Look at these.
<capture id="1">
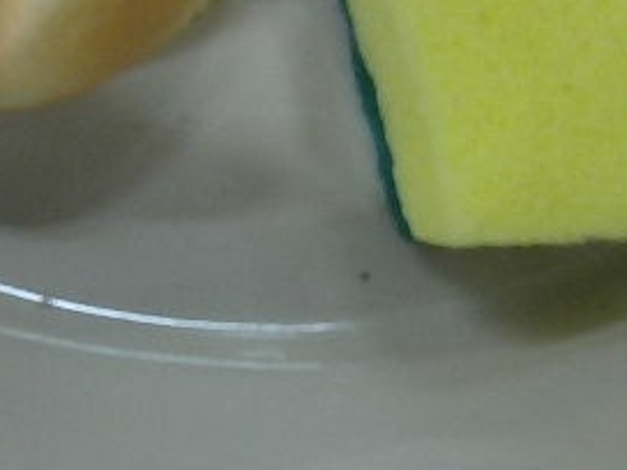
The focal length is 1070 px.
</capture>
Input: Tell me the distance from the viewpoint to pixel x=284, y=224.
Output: Around 0.174m
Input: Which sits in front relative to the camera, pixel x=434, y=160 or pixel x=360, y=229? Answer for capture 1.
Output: Pixel x=434, y=160
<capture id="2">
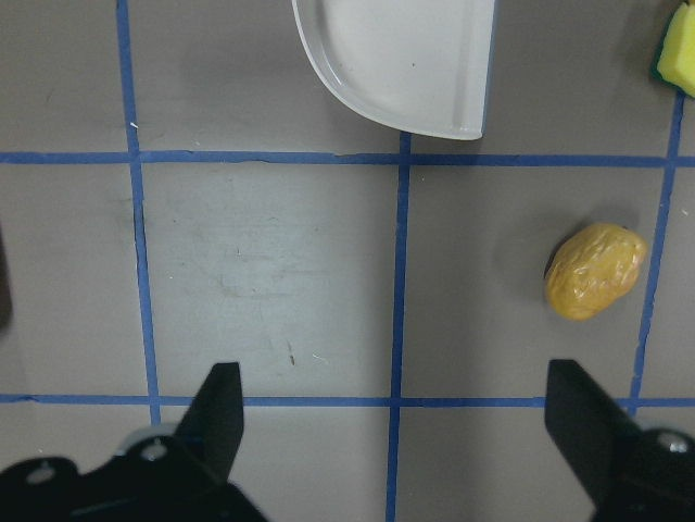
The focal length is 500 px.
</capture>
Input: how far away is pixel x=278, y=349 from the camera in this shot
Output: Around 0.474m
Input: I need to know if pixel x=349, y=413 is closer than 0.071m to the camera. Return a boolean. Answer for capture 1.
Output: False
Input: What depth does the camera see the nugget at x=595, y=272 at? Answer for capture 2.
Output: Around 0.429m
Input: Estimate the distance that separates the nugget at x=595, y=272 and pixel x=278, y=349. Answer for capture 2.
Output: Around 0.291m
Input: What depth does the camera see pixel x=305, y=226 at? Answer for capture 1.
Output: Around 0.174m
